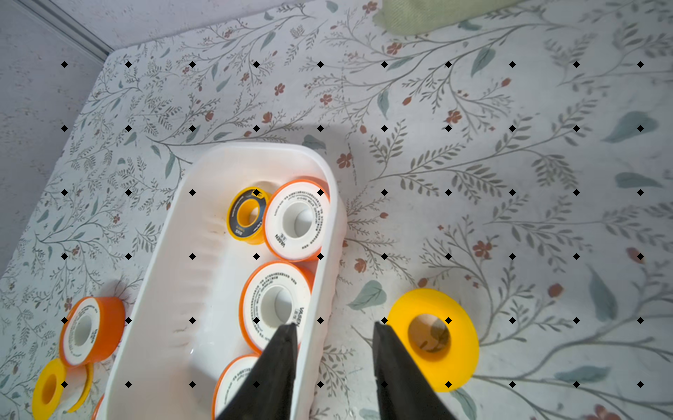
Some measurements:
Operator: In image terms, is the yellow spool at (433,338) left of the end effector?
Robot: nope
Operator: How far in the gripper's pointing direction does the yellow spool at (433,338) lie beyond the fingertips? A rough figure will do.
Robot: ~6 cm
